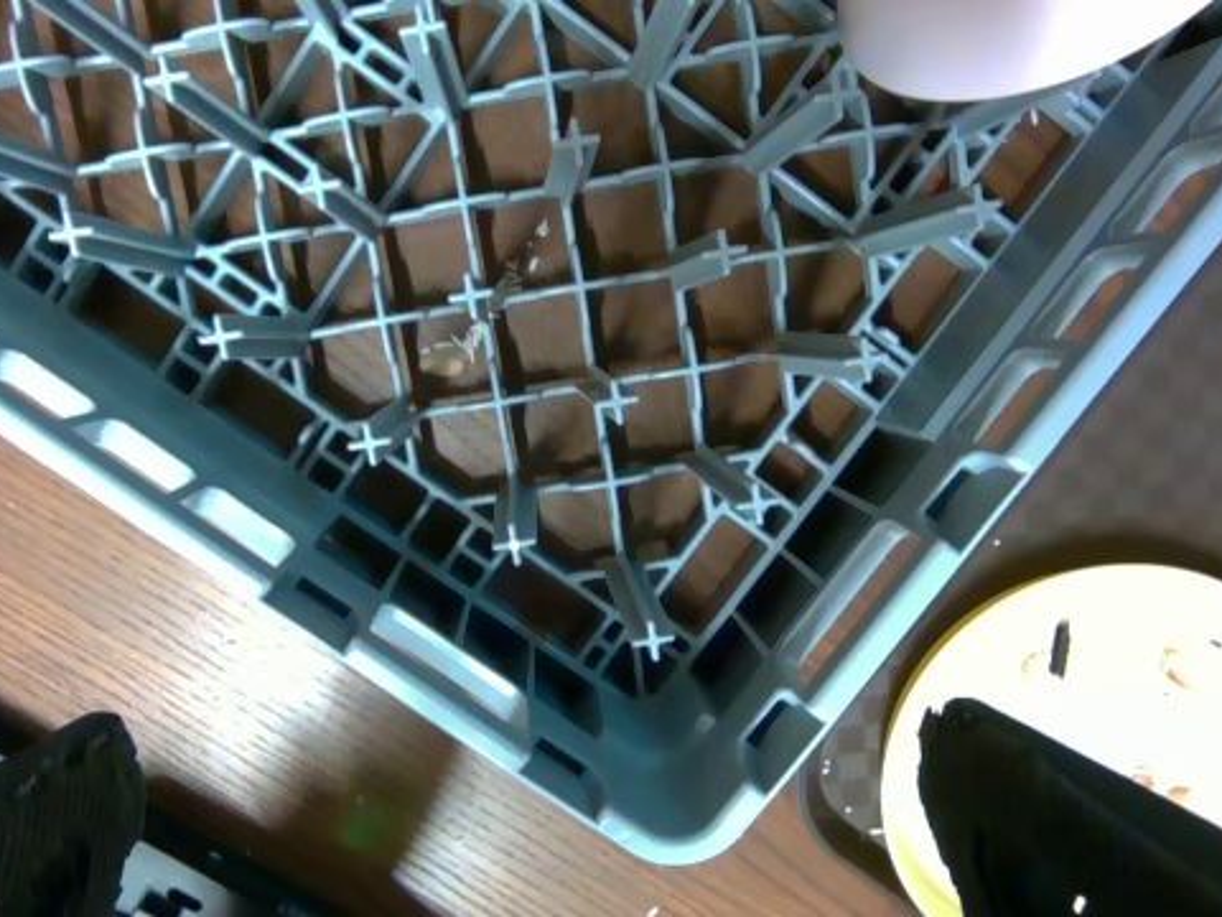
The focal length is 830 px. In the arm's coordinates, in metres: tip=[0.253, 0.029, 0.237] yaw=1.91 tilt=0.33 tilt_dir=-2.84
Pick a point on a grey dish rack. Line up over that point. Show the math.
Grey dish rack: pixel (655, 714)
Spot straight below the gripper: (507, 467)
Error right in the image ~ 0.059 m
Error up in the image ~ -0.095 m
Image right, in the arm's axes = (cos(yaw), sin(yaw)) = (cos(1.91), sin(1.91)) = (-0.333, 0.943)
Image up, in the arm's axes = (-sin(yaw), cos(yaw)) = (-0.943, -0.333)
Move = error right * image right + error up * image up = 0.059 * (-0.333, 0.943) + (-0.095) * (-0.943, -0.333) = (0.070, 0.087) m
Target = tip + move = (0.253, 0.029) + (0.070, 0.087) = (0.323, 0.116) m
Length of the move = sqrt(0.070**2 + 0.087**2) = 0.112 m
Lined up to begin with (within 0.02 m)? 0.112 >= 0.02, so no
